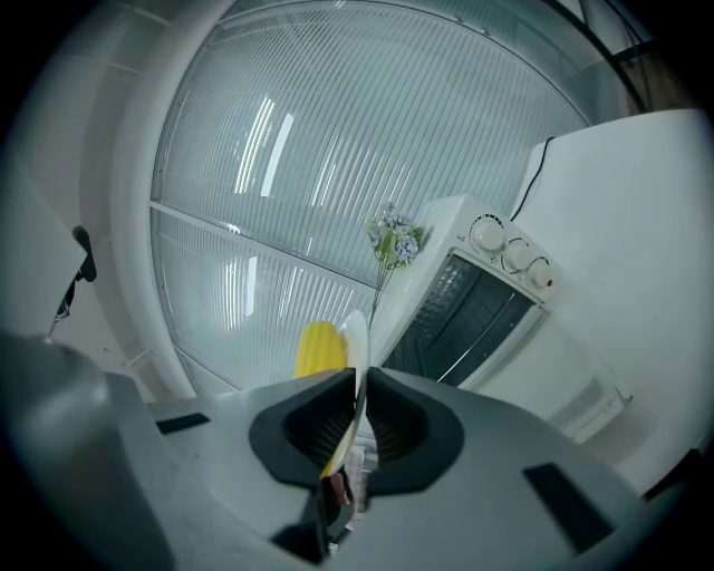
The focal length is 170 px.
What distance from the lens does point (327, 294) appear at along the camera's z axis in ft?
1.984

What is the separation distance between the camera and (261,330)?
2.359ft

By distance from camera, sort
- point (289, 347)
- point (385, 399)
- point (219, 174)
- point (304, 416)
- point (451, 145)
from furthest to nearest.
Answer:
1. point (289, 347)
2. point (219, 174)
3. point (451, 145)
4. point (385, 399)
5. point (304, 416)

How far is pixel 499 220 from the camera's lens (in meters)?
0.182

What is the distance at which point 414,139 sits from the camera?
1.263ft

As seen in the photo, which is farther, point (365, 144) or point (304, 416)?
point (365, 144)

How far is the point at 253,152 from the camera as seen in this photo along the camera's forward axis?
438 millimetres

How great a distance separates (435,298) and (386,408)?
19.04 inches

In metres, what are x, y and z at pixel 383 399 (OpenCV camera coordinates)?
(0.013, 0.063, 0.081)

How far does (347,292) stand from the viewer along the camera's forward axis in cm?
59.1

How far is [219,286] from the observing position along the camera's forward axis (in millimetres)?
661

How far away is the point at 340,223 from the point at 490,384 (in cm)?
58.2

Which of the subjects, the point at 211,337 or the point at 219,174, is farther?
the point at 211,337

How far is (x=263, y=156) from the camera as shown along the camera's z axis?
17.45 inches

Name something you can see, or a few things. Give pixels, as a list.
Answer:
- cob (320, 349)

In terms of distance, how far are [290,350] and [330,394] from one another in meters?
0.778

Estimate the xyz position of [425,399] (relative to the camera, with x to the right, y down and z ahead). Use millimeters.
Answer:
(29, 49, 61)

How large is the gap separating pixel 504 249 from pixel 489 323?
7.06 inches
